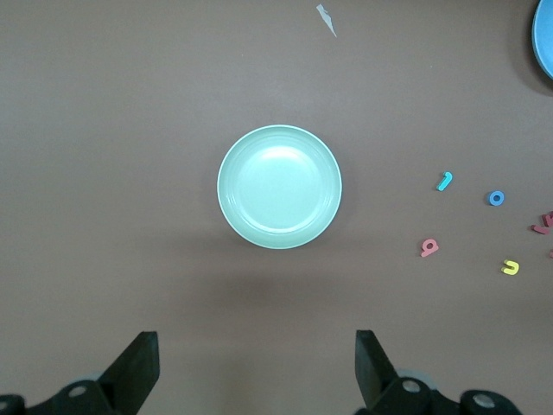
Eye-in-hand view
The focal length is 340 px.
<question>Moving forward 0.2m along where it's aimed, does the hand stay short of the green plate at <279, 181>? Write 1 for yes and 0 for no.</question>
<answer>1</answer>
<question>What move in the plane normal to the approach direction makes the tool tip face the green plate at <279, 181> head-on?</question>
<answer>0.010m right / 0.076m up</answer>
